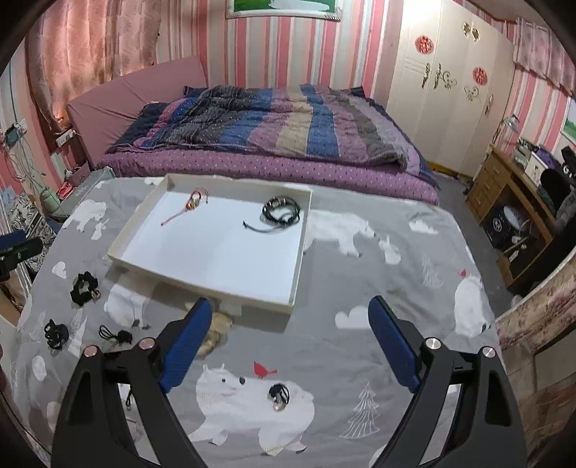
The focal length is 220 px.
<question>Where along the depth axis is the white tray near 202,277, counting from the camera, in mm? No need to be exact. Format: JSON</question>
<answer>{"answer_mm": 327}</answer>
<question>Where along the depth axis is pixel 325,116, counting from the camera, in mm? No need to be exact. Format: JSON</question>
<answer>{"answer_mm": 1444}</answer>
<question>Where along the depth axis is pixel 256,376, counting from the camera, in mm? No need to be exact. Format: JSON</question>
<answer>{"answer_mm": 240}</answer>
